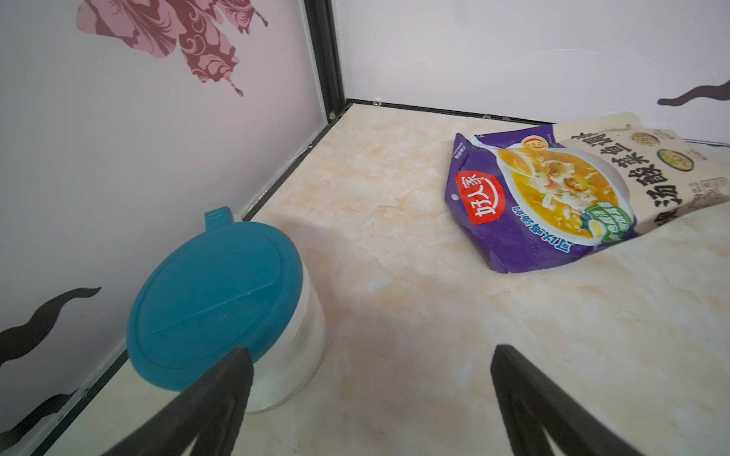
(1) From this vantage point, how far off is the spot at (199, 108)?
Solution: Estimated at 27.1 centimetres.
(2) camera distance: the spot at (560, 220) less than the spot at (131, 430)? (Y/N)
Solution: N.
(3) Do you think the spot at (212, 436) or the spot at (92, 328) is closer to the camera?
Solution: The spot at (212, 436) is nearer the lens.
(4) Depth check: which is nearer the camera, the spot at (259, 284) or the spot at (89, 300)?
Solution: The spot at (259, 284) sits closer.
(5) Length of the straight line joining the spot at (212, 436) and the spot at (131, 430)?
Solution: Looks like 14.6 centimetres.
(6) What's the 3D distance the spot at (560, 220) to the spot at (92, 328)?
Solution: Around 42.4 centimetres, point to point.
